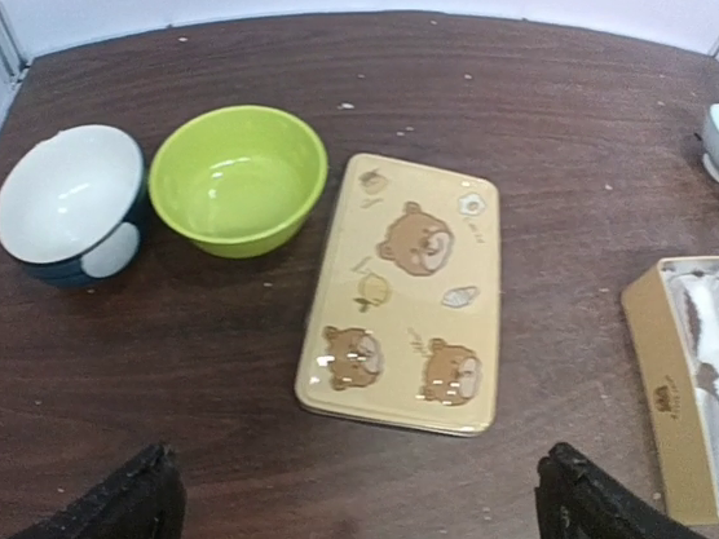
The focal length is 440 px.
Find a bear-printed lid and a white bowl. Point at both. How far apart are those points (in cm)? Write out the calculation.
Bear-printed lid: at (401, 339), depth ≈ 25.7 cm
White bowl: at (67, 199), depth ≈ 26.7 cm
Gap across the image ≈ 25.3 cm
Depth gap = 26.7 - 25.7 = 1.0 cm
Distance = √(gap across the image² + depth gap²) = √(25.3² + 1.0²) = 25.3 cm
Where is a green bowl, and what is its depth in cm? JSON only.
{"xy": [237, 176], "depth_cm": 30.5}
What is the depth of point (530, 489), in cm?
22.4
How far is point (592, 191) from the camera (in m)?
0.352
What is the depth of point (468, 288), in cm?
27.7
